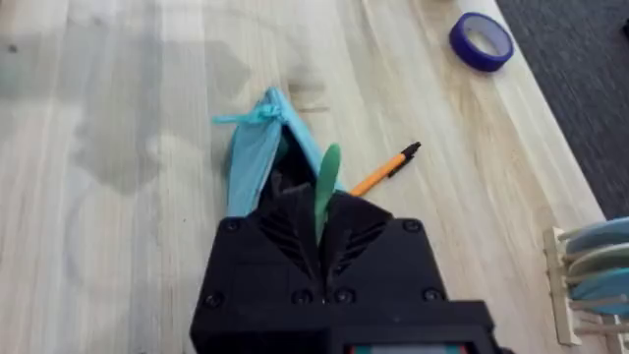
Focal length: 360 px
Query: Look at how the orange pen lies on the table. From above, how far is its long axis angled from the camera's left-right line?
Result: 41°
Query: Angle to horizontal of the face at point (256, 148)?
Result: 66°
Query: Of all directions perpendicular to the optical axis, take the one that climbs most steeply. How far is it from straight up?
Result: 60°
